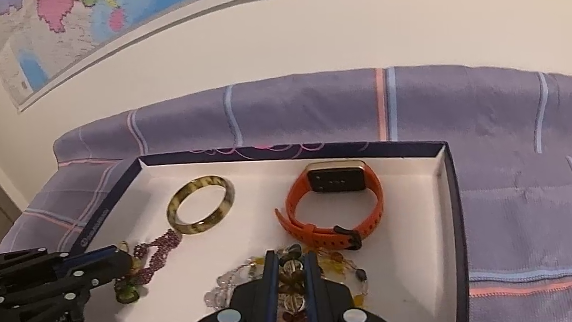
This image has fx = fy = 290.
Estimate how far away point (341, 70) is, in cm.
27.1
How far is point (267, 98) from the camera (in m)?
0.30
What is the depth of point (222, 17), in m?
0.27
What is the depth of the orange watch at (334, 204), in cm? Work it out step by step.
True span ≈ 6.8 cm
Edge pixels: (307, 245), (364, 162)
Span in the image = √((364 − 307)² + (245 − 162)²) = 101 px
Depth = focal length × true span / span in the image = 290 × 6.8 / 101 = 19.5 cm
